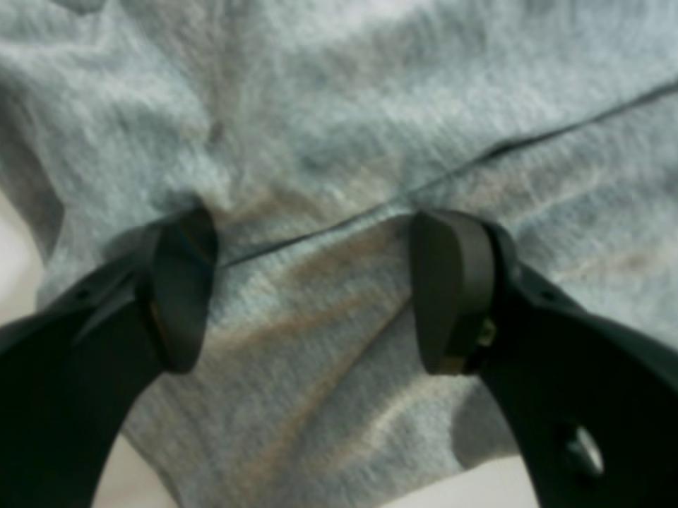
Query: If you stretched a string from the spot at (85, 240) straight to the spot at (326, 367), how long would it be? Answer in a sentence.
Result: The real-world distance between the spot at (85, 240) and the spot at (326, 367) is approximately 77 mm.
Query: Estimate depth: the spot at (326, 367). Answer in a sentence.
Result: The estimated depth of the spot at (326, 367) from the camera is 111 mm.
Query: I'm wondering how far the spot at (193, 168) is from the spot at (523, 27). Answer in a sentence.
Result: As the crow flies, the spot at (523, 27) to the spot at (193, 168) is 95 mm.
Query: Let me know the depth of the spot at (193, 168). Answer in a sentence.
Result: From the lens, the spot at (193, 168) is about 105 mm away.
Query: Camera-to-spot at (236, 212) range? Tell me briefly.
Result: The depth of the spot at (236, 212) is 104 mm.
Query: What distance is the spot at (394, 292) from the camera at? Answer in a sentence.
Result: The spot at (394, 292) appears at a camera distance of 109 mm.
